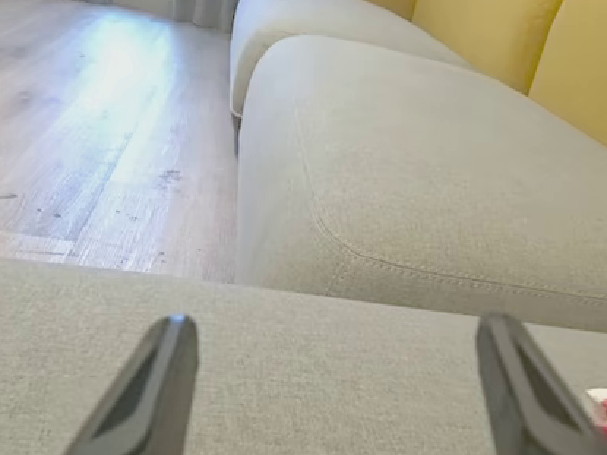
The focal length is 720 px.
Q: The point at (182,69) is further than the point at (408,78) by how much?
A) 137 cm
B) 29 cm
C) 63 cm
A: A
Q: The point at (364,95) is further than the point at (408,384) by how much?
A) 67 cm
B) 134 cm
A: A
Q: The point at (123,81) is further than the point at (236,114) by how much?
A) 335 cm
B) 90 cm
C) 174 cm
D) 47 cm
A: D
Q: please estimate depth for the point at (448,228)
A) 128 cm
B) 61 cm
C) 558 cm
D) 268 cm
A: B
